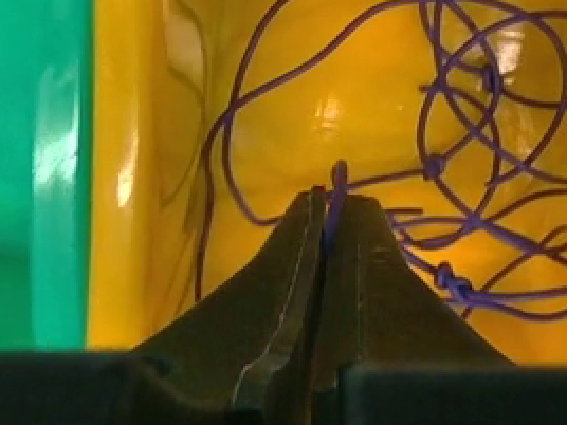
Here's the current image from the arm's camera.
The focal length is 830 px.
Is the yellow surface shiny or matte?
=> Shiny, with bright reflections
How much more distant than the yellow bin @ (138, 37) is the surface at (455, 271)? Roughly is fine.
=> 10 centimetres
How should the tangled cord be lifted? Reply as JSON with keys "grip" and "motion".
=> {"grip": "pinch one strand firmly", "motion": "lift slowly so the knots don't tighten or snag"}
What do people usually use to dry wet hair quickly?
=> A hair dryer
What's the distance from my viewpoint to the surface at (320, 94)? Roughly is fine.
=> 21 centimetres
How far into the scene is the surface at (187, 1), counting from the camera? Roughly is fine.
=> 16 centimetres
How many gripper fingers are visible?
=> Two
